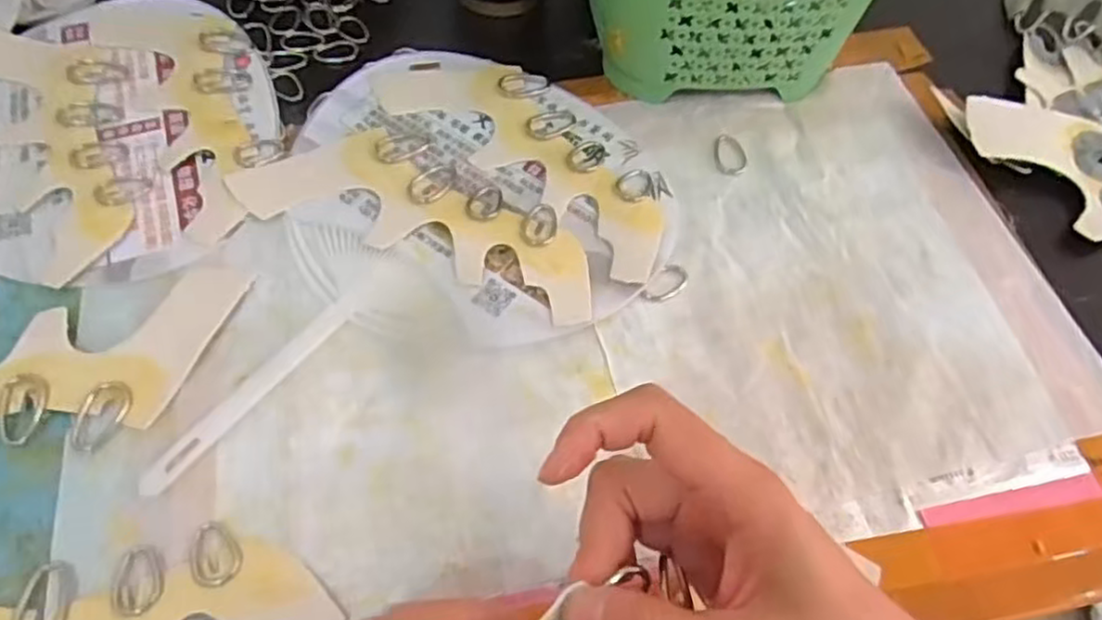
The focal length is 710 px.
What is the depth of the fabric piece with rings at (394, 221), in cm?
39.6
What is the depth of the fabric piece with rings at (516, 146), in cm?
42.6
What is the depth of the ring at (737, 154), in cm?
43.4
